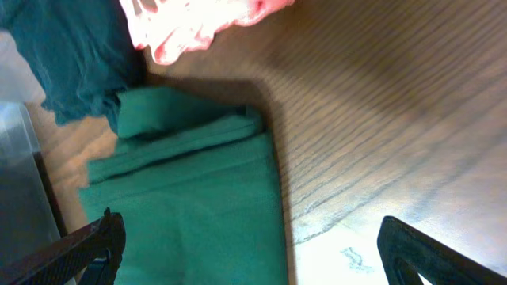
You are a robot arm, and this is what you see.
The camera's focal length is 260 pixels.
down or up in the image to keep the gripper away from the pink garment near x=175, y=28?
=> down
Does the pink garment near x=175, y=28 have to move left or right to be centred horizontally in the picture?
=> right
Does shifting the green garment near x=187, y=178 leftward increase its distance from the gripper? True or false?
=> True.
